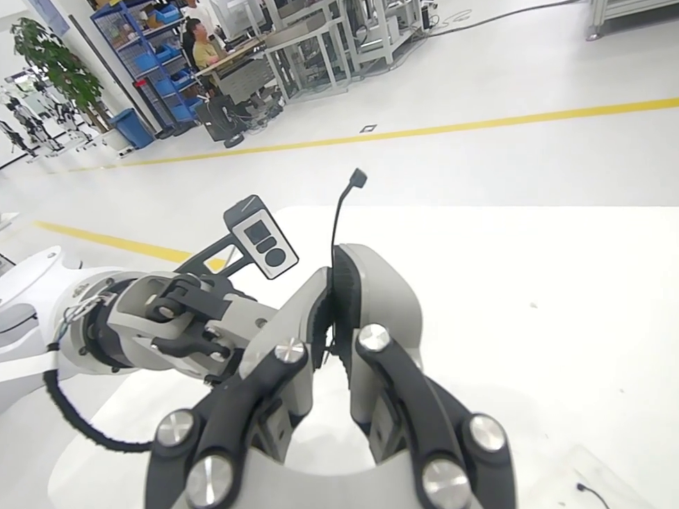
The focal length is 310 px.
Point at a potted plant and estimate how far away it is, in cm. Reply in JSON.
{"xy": [37, 44], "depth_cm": 402.8}
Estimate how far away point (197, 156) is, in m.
3.75
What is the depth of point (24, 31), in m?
3.96
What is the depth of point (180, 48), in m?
4.18
